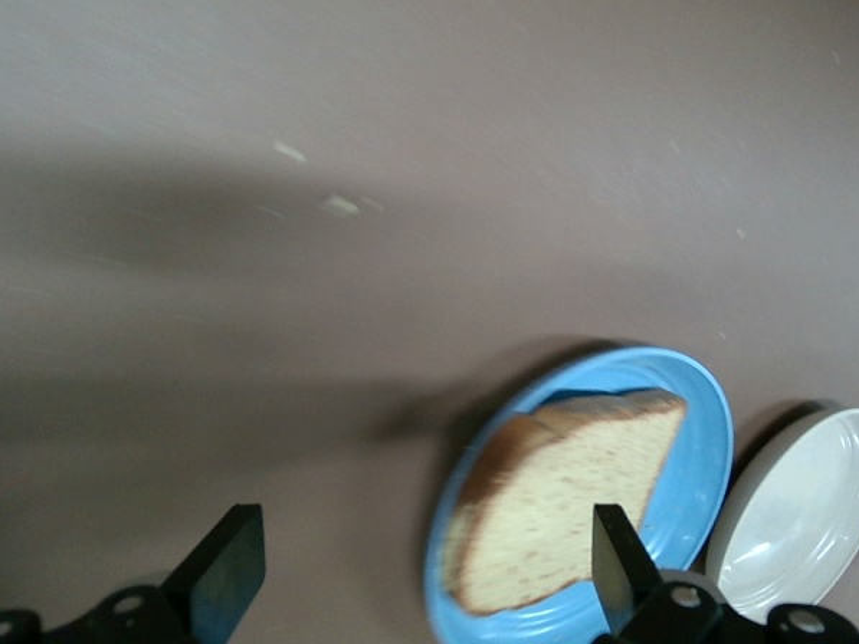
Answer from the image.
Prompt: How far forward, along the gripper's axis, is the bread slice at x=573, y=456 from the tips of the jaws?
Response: 3.4 inches

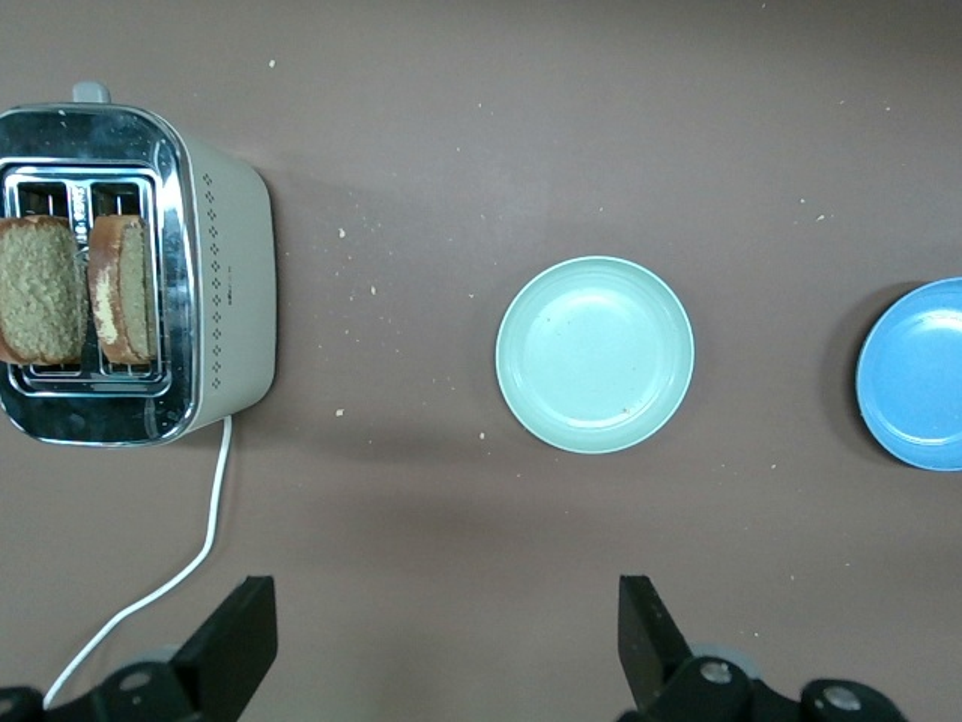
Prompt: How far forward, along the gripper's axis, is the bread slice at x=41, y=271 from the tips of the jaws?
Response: 10.0 inches

